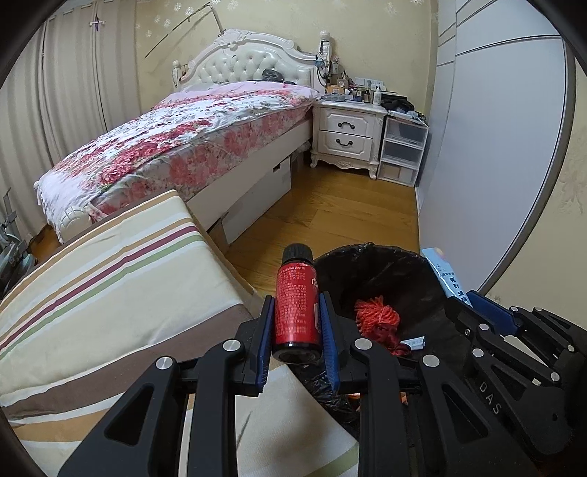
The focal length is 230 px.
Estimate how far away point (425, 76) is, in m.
1.220
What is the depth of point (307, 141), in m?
1.608
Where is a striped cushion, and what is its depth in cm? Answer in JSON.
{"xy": [110, 275], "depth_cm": 19.0}
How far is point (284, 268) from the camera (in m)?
0.123
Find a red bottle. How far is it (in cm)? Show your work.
Pixel: (296, 305)
Edge pixels: (274, 303), (318, 303)
Span in pixels = 318 - 274 = 44 px
Real span ≈ 2.2 cm
Depth = focal length · real span / span in pixels = 230 · 2.2 / 44 = 11.5 cm
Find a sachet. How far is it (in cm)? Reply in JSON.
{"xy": [446, 275], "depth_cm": 15.2}
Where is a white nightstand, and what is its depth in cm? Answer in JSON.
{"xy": [347, 136], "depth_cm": 148.3}
